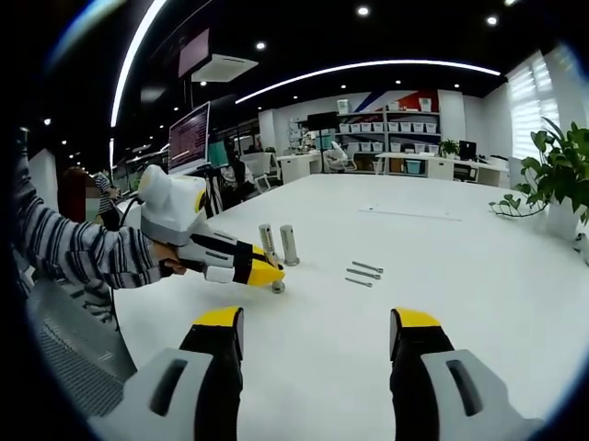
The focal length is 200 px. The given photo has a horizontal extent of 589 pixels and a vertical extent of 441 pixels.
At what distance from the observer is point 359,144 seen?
16.248 ft

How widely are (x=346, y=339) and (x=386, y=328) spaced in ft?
0.151

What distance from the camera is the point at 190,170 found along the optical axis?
553 mm

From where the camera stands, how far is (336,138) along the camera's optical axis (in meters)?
5.210

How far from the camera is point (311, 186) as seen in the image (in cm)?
87.0

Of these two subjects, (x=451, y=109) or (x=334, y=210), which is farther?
(x=451, y=109)

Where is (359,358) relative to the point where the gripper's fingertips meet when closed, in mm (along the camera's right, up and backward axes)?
(46, -66, -23)

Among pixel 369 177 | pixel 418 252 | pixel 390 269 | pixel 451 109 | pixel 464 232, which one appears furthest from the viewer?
pixel 451 109

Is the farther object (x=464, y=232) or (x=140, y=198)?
(x=464, y=232)

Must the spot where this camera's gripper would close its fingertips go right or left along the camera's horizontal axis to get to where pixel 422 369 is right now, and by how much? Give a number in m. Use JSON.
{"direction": "right", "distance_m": 0.052}

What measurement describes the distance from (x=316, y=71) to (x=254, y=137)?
3.157m

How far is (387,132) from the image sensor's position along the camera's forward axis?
4363 millimetres

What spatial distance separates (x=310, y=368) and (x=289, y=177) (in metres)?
3.735

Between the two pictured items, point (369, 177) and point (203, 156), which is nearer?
point (203, 156)

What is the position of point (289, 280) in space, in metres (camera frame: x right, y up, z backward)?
(-0.025, -0.082, -0.277)

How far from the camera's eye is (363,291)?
23.8 cm

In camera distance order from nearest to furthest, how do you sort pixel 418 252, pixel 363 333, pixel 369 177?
pixel 363 333 → pixel 418 252 → pixel 369 177

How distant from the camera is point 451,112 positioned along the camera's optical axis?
334.0 cm

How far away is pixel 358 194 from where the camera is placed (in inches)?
26.62

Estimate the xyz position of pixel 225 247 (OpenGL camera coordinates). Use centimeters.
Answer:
(-10.2, -2.9, -23.2)

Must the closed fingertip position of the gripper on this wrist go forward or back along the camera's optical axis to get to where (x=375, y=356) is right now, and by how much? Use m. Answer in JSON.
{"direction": "forward", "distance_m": 0.021}

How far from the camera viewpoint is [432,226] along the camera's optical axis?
382 millimetres

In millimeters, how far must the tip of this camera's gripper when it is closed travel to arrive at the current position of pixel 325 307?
105

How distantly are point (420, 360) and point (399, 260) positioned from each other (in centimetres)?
24.1

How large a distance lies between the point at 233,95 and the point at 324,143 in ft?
8.606

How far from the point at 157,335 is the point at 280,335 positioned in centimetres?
17.1

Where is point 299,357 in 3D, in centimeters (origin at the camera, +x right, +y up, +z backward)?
(-0.7, -13.0, -15.8)
